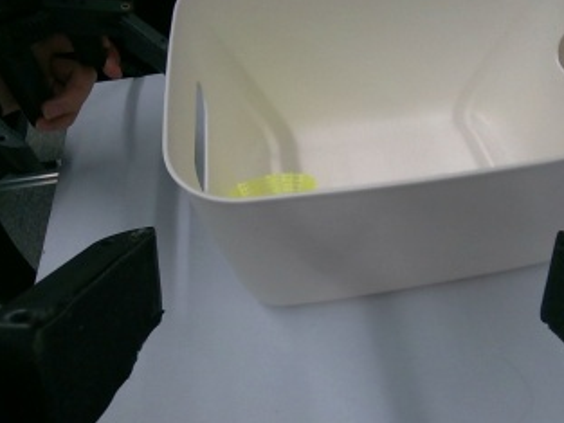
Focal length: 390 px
Along the viewing direction, how far away is the surface at (525,405), in cm? Tell me briefly.
About 23.0 cm from the camera.
Of the surface at (157,78) and the surface at (514,125), which has the smaller depth? Answer in a sentence.
The surface at (514,125) is the nearer one.
Please verify whether the lens is less than 57 cm from the surface at (473,323). Yes or no?
Yes.
